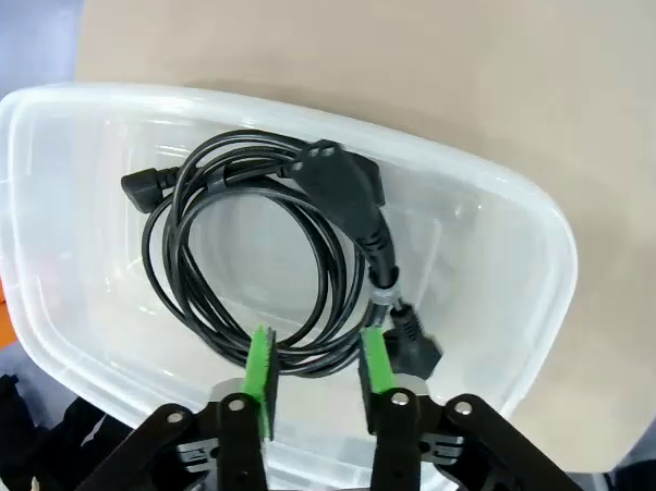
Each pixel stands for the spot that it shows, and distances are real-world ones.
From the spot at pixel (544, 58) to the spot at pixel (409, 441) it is 0.234 metres.
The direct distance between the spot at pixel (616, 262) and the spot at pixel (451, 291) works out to 0.129 metres.
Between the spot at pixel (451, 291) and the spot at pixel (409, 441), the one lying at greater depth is the spot at pixel (451, 291).
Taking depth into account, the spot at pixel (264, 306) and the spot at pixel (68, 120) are 0.201 metres apart.
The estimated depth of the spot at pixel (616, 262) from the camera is 0.234 metres.
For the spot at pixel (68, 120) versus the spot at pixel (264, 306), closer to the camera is the spot at pixel (68, 120).
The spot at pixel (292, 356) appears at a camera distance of 0.258 metres.
